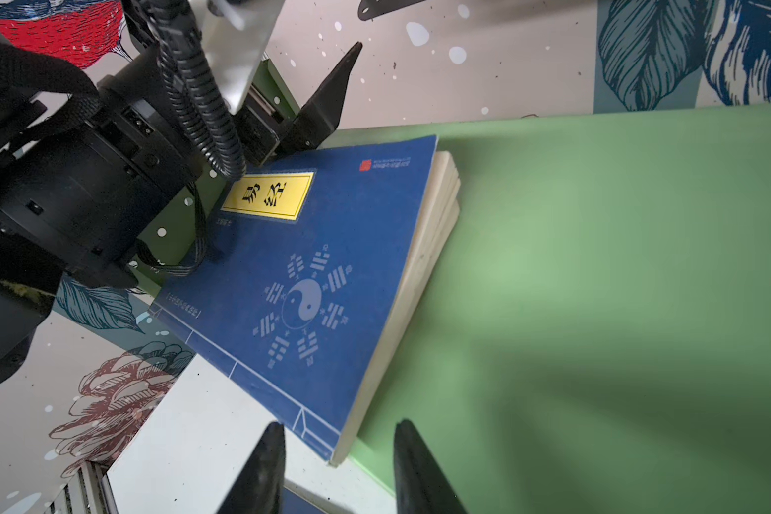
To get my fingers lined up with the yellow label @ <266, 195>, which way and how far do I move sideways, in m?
left: 0.046 m
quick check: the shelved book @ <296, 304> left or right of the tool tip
left
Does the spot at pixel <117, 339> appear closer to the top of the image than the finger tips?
yes
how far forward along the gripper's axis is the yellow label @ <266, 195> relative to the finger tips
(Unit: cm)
15.5 cm
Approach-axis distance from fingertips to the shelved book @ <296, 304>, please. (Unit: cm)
7.4 cm
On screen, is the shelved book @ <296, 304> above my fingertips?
yes
